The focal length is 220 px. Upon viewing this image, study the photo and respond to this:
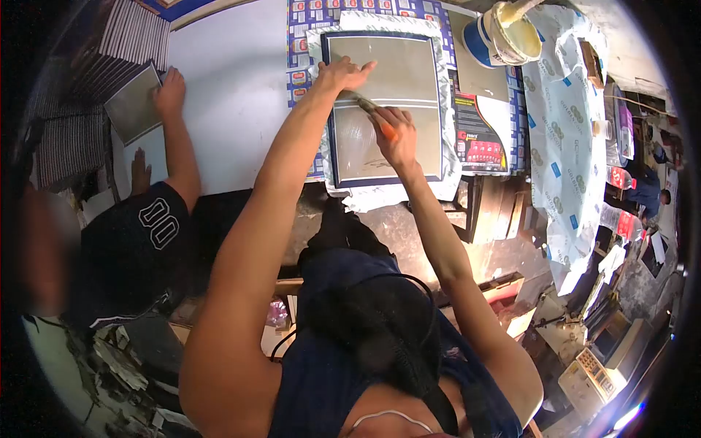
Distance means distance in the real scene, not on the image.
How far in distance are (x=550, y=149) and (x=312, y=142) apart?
2.421 ft

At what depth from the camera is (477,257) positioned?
65.24 inches

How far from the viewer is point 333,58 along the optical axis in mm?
459

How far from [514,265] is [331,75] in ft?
7.69

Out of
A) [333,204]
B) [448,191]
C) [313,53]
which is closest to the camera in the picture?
[313,53]

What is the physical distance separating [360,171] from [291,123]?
0.30 meters

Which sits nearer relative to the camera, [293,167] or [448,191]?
[293,167]

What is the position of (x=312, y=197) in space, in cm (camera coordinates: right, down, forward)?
(-24.2, -13.1, 140.8)

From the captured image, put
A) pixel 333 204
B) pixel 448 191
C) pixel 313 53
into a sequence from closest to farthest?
pixel 313 53 < pixel 448 191 < pixel 333 204

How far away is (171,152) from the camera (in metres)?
0.38

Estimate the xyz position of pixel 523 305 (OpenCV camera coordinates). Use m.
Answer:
(1.722, 0.875, 1.603)

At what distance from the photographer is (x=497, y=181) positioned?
767 millimetres

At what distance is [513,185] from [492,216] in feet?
0.59

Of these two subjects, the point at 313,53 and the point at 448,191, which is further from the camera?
the point at 448,191

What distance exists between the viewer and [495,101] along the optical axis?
1.748 feet

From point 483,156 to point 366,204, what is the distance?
400 mm

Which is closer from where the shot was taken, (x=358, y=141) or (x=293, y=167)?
(x=293, y=167)

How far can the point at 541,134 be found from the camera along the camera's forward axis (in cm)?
49.3

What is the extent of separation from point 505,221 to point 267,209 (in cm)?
101.8

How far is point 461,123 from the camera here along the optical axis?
1.834 feet

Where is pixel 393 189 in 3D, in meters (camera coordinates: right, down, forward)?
(0.125, -0.081, 0.630)

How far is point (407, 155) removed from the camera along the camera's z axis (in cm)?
40.4

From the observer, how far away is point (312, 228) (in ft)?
4.95
